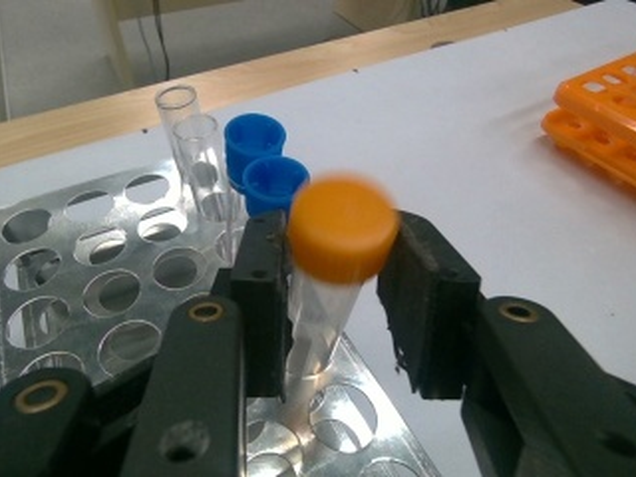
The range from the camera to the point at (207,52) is 74.0 inches.
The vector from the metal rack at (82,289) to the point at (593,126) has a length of 13.0 inches.
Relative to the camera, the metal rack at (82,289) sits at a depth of 5.5 inches.
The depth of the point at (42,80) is 67.0 inches.
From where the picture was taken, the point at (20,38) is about 77.4 inches away.
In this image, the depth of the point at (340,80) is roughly 15.4 inches.
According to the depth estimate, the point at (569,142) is 12.4 inches from the camera.
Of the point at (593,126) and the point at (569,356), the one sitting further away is the point at (593,126).
